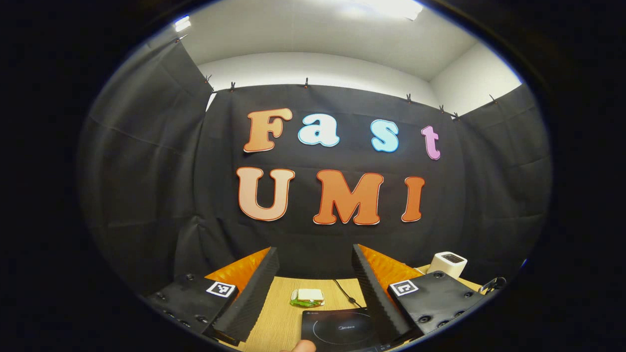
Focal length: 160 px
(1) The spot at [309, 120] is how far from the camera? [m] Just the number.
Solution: 0.902
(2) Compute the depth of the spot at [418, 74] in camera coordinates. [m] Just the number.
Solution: 1.857
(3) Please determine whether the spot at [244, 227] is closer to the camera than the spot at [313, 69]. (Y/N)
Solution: Y
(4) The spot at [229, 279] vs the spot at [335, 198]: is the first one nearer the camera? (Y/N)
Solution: Y
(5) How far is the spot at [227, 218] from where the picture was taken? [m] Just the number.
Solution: 0.755
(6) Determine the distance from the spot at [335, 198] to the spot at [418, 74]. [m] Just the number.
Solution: 3.118
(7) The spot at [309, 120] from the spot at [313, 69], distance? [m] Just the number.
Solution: 1.637
